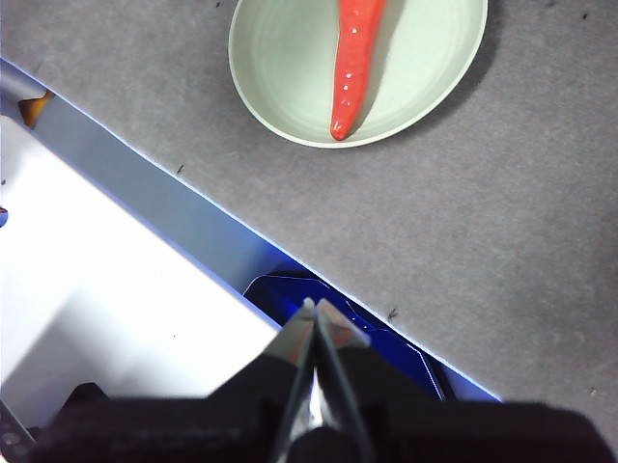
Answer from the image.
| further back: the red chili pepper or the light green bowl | light green bowl |
